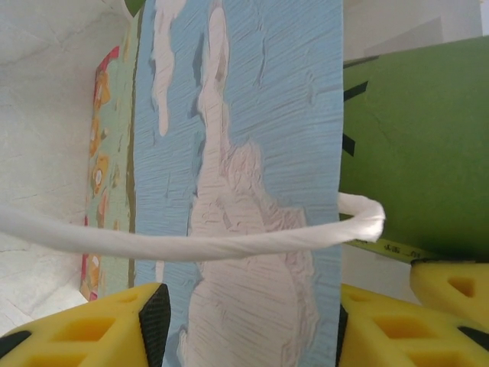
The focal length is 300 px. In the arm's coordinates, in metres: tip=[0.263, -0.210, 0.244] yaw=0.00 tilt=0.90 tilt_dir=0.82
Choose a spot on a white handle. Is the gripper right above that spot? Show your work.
White handle: pixel (280, 244)
Where the gripper would land: (242, 298)
Gap right in the image ~ -0.006 m (as if seen from straight overhead; perspective puts the point's pixel right of the landing spot)
Gap up in the image ~ 0.017 m
Image right, in the arm's axes = (cos(yaw), sin(yaw)) = (cos(0.00), sin(0.00)) = (1.000, 0.000)
Image up, in the arm's axes = (-sin(yaw), cos(yaw)) = (0.000, 1.000)
Move = gap right * image right + gap up * image up = -0.006 * (1.000, 0.000) + 0.017 * (0.000, 1.000) = (-0.006, 0.017) m
Goal = tip + move = (0.263, -0.210) + (-0.006, 0.017) = (0.257, -0.193) m
Length of the move = sqrt((-0.006)**2 + 0.017**2) = 0.018 m
Lined up (within 0.02 m)? 0.018 < 0.02, so yes
